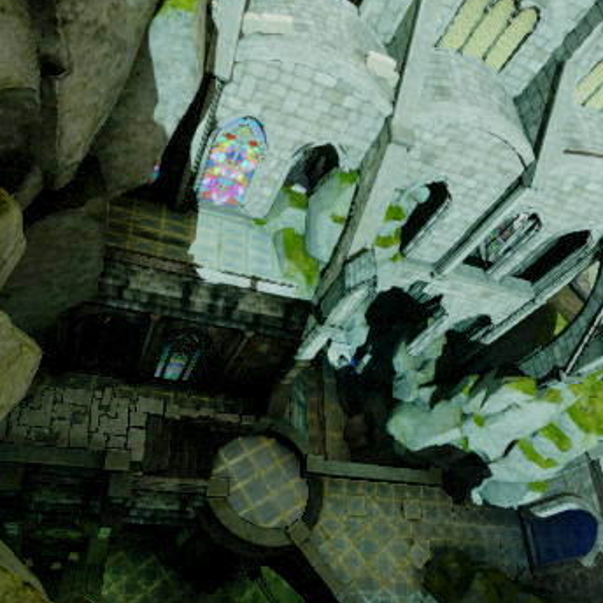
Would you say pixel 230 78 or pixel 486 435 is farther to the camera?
pixel 486 435

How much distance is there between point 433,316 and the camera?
34563mm

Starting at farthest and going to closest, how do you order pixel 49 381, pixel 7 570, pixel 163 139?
pixel 49 381, pixel 163 139, pixel 7 570

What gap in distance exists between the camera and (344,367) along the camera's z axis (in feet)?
135

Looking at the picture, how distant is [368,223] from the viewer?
19374mm

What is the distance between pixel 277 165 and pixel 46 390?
13.4m

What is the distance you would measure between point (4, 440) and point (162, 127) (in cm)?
1487

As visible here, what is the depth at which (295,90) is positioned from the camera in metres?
18.0

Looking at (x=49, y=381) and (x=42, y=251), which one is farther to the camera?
(x=49, y=381)

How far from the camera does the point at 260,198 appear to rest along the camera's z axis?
71.7ft

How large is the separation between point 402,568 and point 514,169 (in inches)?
753

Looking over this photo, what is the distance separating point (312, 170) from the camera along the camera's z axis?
4609 centimetres

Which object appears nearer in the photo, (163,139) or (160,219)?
(163,139)

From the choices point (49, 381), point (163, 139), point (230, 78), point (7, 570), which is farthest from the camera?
point (49, 381)

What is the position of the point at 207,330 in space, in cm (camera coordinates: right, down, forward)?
(-363, 121, 2216)

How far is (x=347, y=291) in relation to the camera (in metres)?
18.6

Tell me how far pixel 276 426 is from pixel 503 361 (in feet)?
41.0

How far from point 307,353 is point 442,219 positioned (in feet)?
25.2

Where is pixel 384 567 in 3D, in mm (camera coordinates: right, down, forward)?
(4089, 12960, 26244)

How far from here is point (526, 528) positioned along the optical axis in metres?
30.4

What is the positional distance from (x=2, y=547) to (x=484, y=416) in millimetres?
22506

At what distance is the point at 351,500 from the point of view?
1085 inches

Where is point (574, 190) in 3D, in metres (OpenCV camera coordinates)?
(10.65, -4.27, 21.80)
